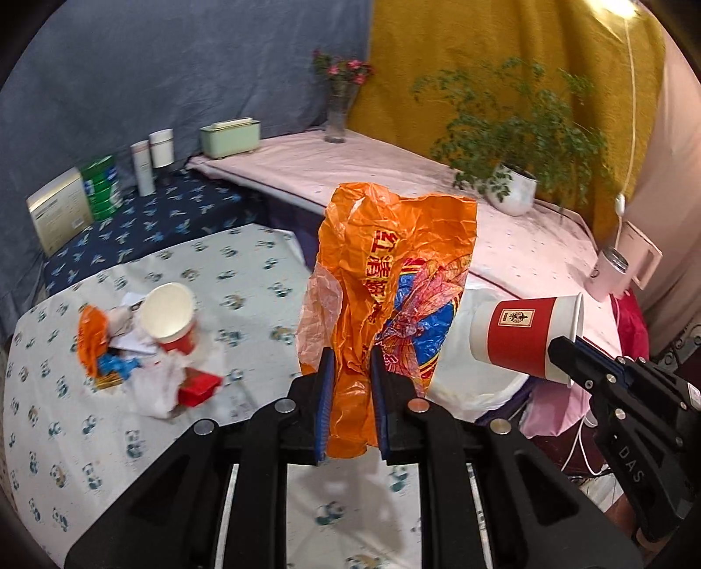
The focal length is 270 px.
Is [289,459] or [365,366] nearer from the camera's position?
[289,459]

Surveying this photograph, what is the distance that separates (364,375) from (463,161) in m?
0.714

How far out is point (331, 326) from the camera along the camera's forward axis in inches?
4.84

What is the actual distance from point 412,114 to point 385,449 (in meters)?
1.177

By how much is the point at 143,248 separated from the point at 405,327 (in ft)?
2.056

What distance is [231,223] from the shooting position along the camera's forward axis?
2.363ft

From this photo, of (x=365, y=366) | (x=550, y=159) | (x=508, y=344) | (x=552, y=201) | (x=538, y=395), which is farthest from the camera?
(x=552, y=201)

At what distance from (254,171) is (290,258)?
35.8cm

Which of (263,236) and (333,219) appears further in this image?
(263,236)

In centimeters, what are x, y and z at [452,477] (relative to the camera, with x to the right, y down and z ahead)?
(2.3, 4.5, 4.7)

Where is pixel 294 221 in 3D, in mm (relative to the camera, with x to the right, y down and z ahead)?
(-180, -198, 820)

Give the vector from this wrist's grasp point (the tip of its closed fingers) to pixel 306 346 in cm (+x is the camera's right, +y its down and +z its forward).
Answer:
(-2.2, -0.4, 0.1)

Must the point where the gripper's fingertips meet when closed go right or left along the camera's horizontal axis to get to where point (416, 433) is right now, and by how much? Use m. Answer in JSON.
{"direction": "right", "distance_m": 0.019}

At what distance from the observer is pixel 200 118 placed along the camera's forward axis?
71.4 cm

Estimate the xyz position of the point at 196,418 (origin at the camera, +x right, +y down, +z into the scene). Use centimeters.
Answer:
(-17.3, 14.9, 23.6)

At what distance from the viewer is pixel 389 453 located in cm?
6.2

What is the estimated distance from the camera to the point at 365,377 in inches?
4.59

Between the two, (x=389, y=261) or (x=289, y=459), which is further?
(x=389, y=261)

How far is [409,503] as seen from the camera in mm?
201

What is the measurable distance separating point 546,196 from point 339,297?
1068mm

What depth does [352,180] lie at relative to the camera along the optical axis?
694 mm

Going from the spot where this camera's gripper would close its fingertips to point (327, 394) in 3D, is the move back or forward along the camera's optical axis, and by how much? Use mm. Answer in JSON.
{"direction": "back", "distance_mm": 42}

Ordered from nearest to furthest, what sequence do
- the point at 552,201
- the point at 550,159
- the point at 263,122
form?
the point at 550,159
the point at 552,201
the point at 263,122

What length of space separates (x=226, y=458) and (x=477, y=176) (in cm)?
79.1

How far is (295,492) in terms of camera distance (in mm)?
200

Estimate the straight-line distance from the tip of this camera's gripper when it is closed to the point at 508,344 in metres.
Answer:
0.116

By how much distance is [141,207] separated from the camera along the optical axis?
622 millimetres
